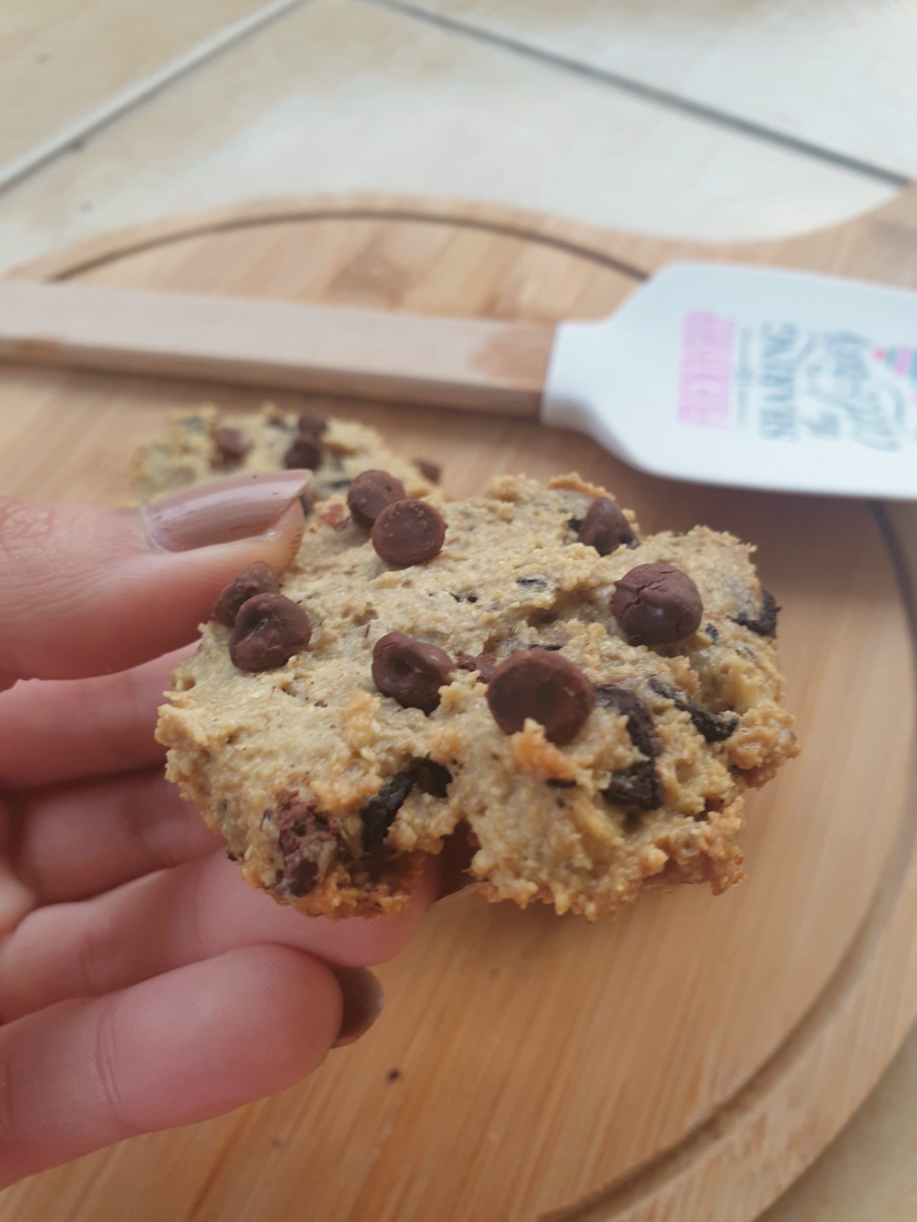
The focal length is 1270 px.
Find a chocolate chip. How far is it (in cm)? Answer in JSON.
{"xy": [540, 694], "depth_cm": 12.5}
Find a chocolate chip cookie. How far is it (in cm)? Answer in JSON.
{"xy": [485, 700], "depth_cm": 13.3}
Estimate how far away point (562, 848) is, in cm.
12.6
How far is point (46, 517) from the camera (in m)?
0.18
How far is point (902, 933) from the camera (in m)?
0.20
